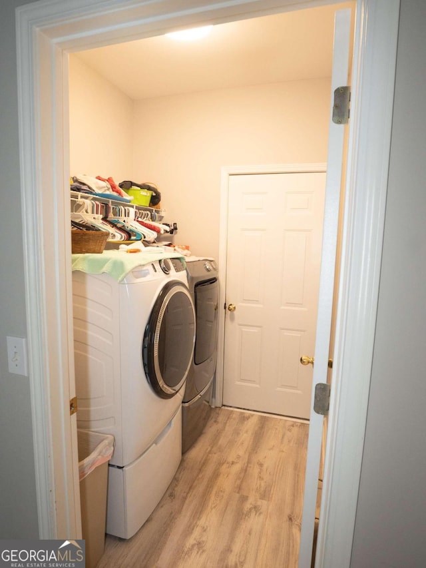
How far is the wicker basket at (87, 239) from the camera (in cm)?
140.3
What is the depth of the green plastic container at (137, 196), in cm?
238.9
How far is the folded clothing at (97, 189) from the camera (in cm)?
186.4
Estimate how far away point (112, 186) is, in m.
2.06
